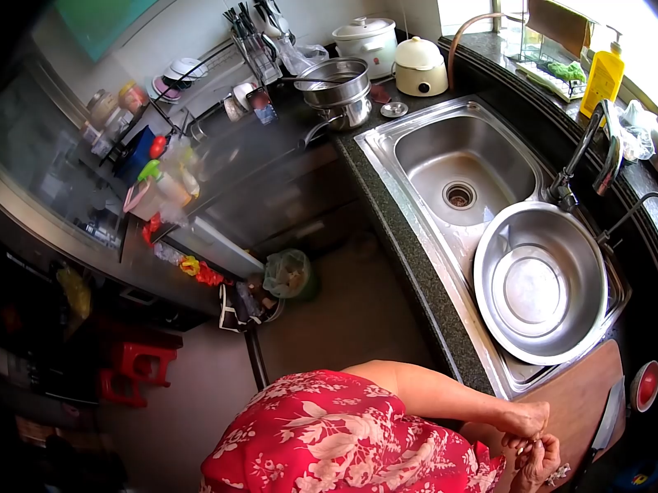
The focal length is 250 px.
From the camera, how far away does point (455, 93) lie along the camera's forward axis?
664 millimetres

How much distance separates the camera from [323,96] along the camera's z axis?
608 mm

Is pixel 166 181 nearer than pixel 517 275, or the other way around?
pixel 517 275

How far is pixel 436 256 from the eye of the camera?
0.47 metres

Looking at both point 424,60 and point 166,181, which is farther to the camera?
point 166,181

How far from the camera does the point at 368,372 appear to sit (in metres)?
0.27

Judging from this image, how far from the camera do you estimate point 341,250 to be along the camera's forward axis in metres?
1.43

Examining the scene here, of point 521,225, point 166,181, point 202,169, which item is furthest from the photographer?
point 202,169

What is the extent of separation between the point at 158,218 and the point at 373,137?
34.53 inches

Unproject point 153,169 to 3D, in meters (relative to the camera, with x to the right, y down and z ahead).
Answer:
(-0.617, -0.268, 0.696)

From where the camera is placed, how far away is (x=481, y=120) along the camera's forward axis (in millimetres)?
602

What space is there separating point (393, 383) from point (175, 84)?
1.14 meters

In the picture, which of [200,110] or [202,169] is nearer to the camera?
[202,169]

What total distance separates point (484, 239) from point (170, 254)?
1207 mm

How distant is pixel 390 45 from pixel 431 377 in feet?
3.19

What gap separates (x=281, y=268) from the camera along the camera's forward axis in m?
1.25

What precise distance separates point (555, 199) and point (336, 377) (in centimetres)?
61.9

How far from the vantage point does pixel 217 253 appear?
1174 millimetres

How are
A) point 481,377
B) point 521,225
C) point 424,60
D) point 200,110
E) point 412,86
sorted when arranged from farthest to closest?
point 200,110 → point 412,86 → point 424,60 → point 521,225 → point 481,377

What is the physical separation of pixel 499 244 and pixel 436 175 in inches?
14.78

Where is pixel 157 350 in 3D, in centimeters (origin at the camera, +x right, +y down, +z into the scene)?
(-146.5, 86.1, 162.9)

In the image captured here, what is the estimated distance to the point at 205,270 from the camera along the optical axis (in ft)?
3.87

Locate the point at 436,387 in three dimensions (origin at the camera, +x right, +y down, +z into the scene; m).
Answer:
(0.136, 0.184, 0.269)
